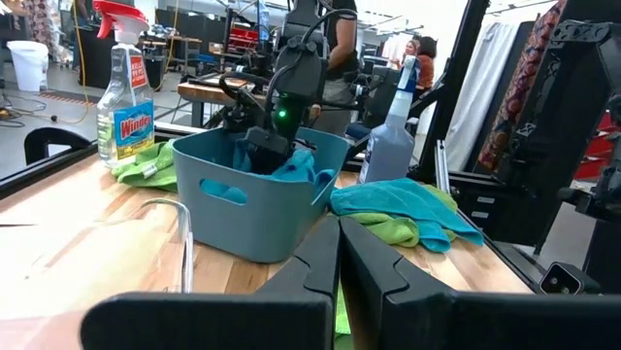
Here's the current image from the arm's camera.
Query: How far is the teal basket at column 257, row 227 displaced sideways from the gripper fingers? I need it in centimeters.
Result: 7.6 to the left
